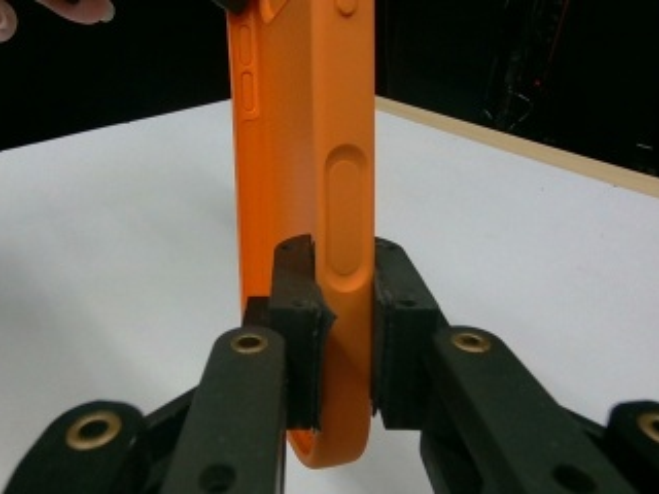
[INFO] pixel (182, 287) distance from lens: 25.3 cm
[INFO] pixel (542, 227) range from camera: 31.9 cm
[INFO] shallower of pixel (336, 433) and pixel (598, 299): Pixel (336, 433)
[INFO] pixel (437, 103) camera range: 161.5 cm
[INFO] depth reading for pixel (134, 210): 32.2 cm
[INFO] camera depth of pixel (167, 369): 20.4 cm
[INFO] pixel (336, 433)–pixel (134, 210) distance: 28.3 cm
